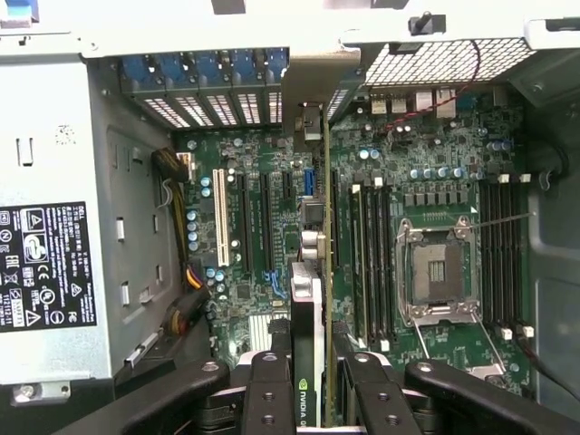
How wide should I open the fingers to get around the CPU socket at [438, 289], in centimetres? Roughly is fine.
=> I'd say 8 cm.
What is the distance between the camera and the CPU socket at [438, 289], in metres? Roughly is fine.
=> It's roughly 0.34 m from the lens.
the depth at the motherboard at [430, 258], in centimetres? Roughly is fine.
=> Approximately 33 cm.
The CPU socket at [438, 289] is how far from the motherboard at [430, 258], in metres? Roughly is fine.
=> Close to 0.03 m.
